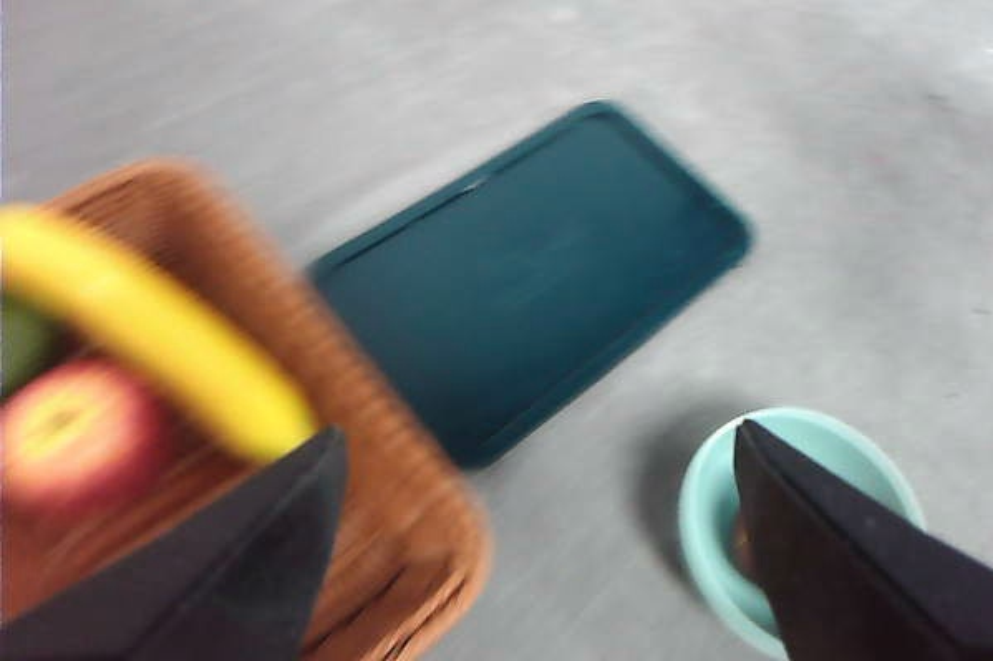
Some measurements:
Which way, and how far, should the hand shift sideways to be centered on the basket at (400, 530)? Use millimeters.
Left by 71 millimetres
What's the approach distance from the fingertips to the basket at (400, 530)? Use millimeters.
Around 196 millimetres
Please tell me how far I should go up or down in the gripper's frame to center on the basket at (400, 530). Use millimeters.
Down by 182 millimetres
